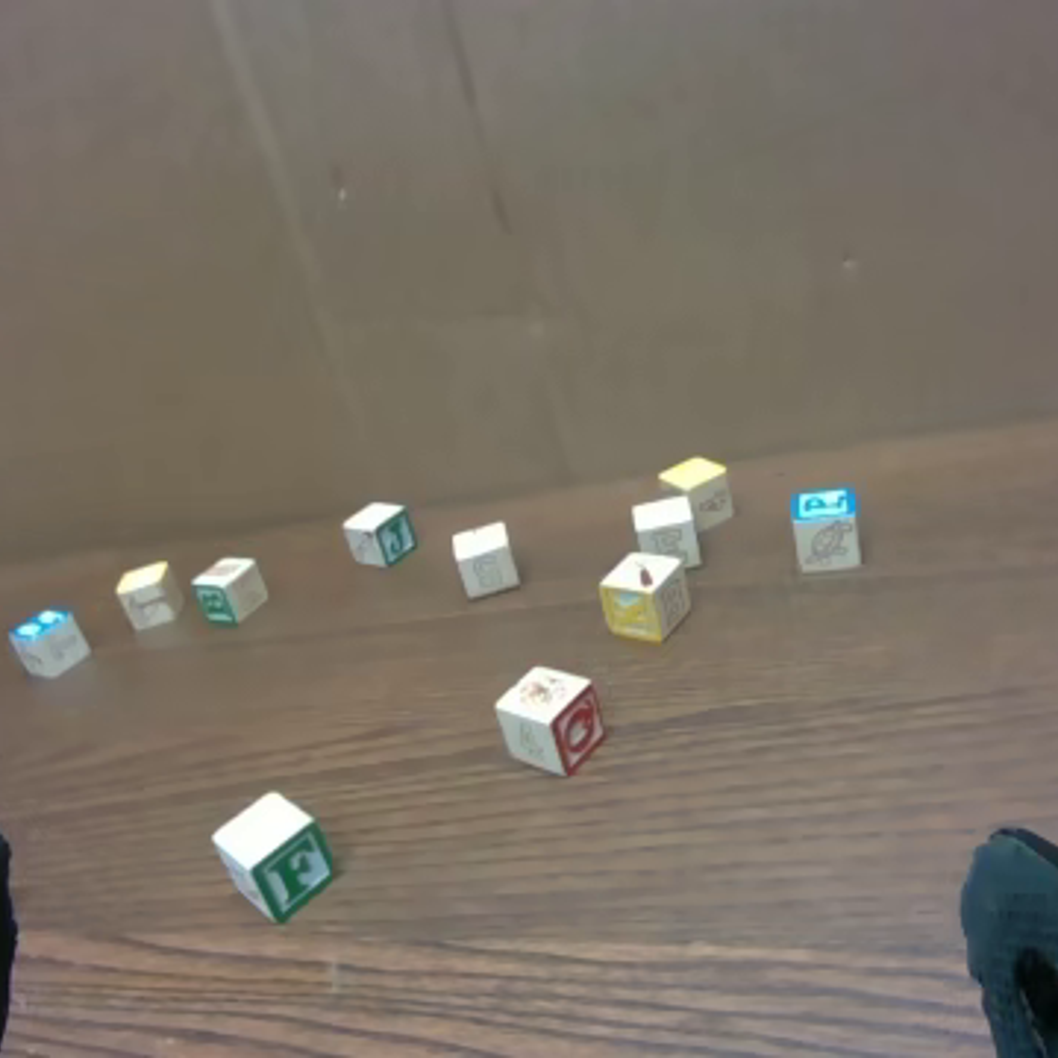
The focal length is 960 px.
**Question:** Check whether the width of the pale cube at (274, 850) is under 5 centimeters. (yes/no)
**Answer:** yes

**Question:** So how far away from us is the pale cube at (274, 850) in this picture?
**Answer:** 0.348 meters

